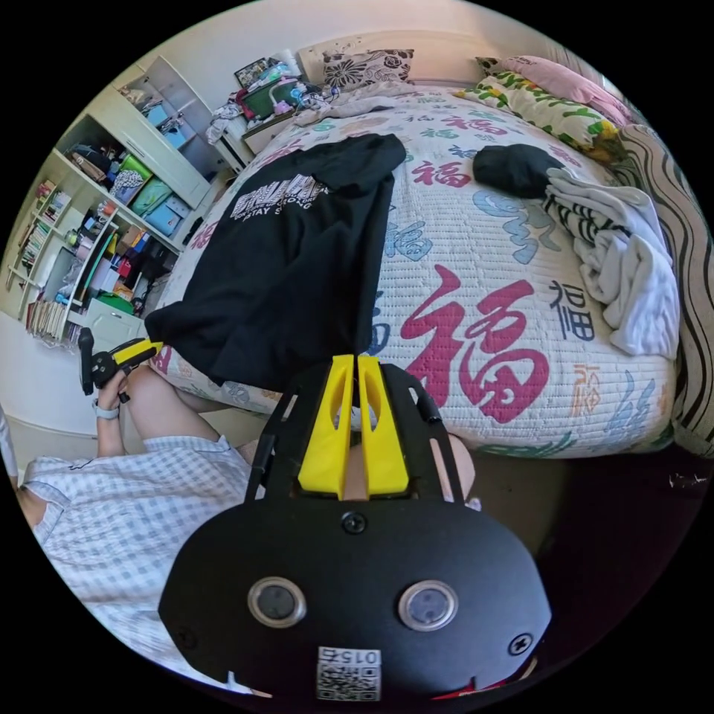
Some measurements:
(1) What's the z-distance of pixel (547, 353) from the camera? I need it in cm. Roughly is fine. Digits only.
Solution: 21
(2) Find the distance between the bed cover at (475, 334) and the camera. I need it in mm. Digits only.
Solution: 241
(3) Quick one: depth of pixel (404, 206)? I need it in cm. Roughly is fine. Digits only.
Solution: 32
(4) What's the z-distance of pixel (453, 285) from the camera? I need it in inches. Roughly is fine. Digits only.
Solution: 10
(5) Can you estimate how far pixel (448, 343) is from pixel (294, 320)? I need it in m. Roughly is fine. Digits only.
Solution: 0.21
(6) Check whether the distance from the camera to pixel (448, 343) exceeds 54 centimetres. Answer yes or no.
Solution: no
